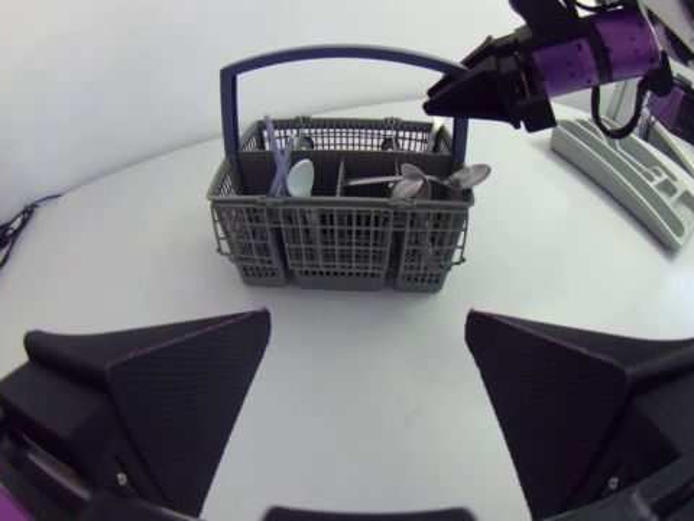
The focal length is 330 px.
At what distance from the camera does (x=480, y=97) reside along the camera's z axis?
0.199 m

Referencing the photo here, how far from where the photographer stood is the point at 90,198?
1.505 ft

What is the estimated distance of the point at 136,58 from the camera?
0.398 metres

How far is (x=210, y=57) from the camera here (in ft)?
1.515

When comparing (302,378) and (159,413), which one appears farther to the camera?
(302,378)

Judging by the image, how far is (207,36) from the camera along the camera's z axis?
0.432 metres

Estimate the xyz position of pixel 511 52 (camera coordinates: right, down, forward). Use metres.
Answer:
(0.134, -0.170, 0.206)

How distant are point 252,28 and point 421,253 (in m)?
0.494

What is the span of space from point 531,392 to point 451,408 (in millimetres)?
205

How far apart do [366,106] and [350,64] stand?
10.9cm

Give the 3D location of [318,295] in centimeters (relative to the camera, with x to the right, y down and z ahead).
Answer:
(-2.9, 3.6, 33.2)

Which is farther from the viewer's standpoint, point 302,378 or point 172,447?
point 302,378

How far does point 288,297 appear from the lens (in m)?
0.331

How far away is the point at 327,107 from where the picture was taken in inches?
24.91

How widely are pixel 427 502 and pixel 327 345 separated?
16.6 centimetres

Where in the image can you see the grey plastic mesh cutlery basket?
[339,238]

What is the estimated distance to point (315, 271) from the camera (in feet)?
1.035

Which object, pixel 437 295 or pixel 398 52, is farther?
pixel 437 295
